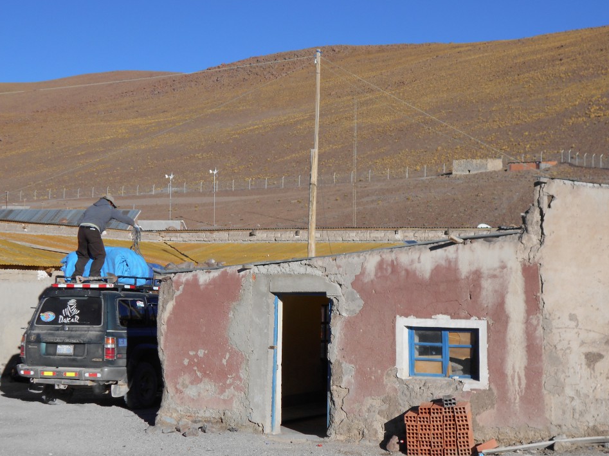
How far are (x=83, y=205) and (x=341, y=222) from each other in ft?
98.7

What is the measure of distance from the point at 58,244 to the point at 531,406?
747 inches

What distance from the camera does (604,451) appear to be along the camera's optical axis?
1008 cm

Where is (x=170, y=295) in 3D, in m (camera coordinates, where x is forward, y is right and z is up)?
(12.50, -2.11, -1.07)

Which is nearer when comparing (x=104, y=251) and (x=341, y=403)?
(x=341, y=403)

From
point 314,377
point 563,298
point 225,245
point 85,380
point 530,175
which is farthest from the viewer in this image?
point 530,175

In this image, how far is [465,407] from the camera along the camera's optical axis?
1044 centimetres

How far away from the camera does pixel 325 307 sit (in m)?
15.9

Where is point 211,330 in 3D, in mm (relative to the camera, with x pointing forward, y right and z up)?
(12196, -1434, -1578)

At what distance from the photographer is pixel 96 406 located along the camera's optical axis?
47.0 feet

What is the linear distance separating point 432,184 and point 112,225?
34.7 meters

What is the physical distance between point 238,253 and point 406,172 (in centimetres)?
4916

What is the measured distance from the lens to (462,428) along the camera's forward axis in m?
10.4

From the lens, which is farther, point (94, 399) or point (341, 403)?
point (94, 399)

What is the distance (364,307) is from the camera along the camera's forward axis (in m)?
11.3

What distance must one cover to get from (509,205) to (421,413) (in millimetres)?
46062

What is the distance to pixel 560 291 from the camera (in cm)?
1055

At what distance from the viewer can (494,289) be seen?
10713 millimetres

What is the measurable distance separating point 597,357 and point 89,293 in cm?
826

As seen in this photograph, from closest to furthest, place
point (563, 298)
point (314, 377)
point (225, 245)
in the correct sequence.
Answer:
point (563, 298), point (314, 377), point (225, 245)

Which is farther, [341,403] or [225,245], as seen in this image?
[225,245]

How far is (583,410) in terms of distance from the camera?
10362mm

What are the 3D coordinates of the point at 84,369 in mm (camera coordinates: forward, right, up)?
(13293, -3679, -2372)
